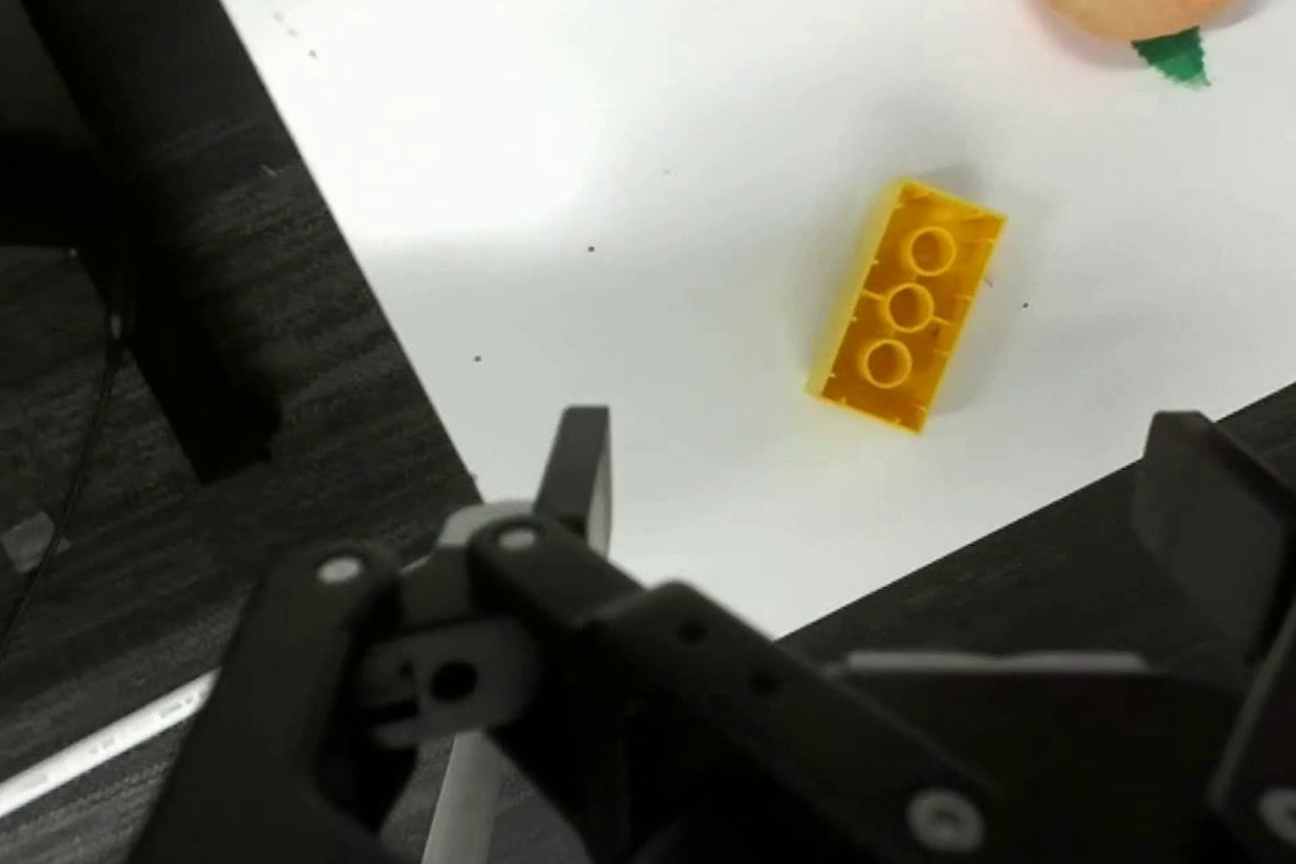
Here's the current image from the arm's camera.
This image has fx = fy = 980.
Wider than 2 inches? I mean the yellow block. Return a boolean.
false

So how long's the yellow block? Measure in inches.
2.6

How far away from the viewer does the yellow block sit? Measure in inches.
10.9

